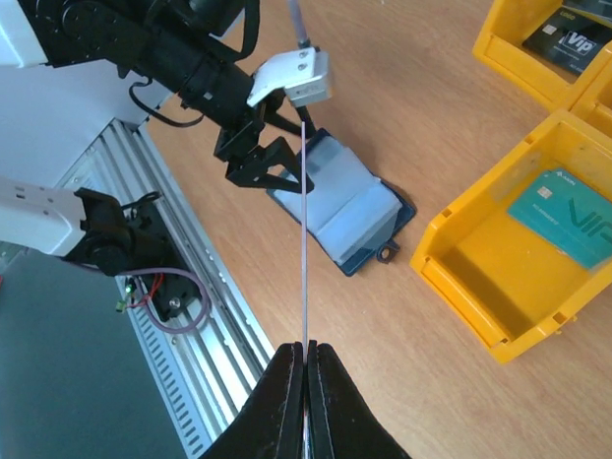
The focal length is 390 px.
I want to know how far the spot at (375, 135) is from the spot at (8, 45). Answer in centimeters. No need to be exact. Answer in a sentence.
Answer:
The Euclidean distance from the spot at (375, 135) to the spot at (8, 45) measures 36 cm.
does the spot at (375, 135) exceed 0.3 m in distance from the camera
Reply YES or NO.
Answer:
YES
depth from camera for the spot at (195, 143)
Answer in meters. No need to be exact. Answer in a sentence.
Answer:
Looking through the camera, the spot at (195, 143) is about 0.61 m away.
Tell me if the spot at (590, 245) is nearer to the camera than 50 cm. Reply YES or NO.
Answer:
YES
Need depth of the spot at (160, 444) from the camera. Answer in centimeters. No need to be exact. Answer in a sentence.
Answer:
The distance between the lens and the spot at (160, 444) is 49 cm.
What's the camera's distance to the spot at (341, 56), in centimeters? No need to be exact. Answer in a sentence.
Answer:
The estimated depth of the spot at (341, 56) from the camera is 52 cm.
